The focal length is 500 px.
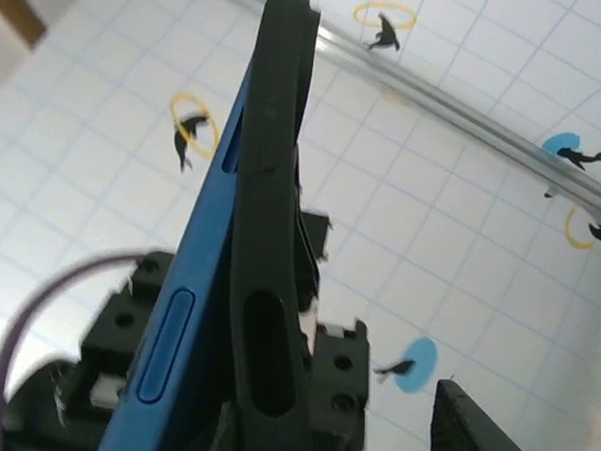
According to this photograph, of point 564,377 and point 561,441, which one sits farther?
point 564,377

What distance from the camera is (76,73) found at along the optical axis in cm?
80.1

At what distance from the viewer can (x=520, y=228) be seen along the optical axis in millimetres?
770

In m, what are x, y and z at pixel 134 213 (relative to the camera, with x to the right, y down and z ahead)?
(-0.242, -0.017, 0.755)

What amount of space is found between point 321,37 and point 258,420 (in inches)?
31.40

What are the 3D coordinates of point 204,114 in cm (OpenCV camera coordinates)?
(-14.7, -17.2, 79.5)

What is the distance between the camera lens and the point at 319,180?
77.7 centimetres

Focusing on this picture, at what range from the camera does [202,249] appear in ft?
0.32

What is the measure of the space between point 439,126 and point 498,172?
0.12 meters

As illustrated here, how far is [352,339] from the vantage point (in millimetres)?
201

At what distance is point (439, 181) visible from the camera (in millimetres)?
784

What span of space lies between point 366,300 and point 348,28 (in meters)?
0.42

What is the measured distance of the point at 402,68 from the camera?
0.79 meters

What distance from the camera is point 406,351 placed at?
720 mm

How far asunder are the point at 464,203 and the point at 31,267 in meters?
0.64

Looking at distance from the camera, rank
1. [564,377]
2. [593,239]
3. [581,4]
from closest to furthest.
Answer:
[581,4], [564,377], [593,239]

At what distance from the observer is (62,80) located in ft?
2.62

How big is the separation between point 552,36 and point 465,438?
0.64 metres

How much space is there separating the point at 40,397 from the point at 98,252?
0.54 meters

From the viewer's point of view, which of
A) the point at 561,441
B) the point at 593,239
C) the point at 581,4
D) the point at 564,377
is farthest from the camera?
the point at 593,239

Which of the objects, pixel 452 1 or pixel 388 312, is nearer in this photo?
pixel 452 1

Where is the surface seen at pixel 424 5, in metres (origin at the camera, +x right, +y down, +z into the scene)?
(0.164, -0.291, 0.651)
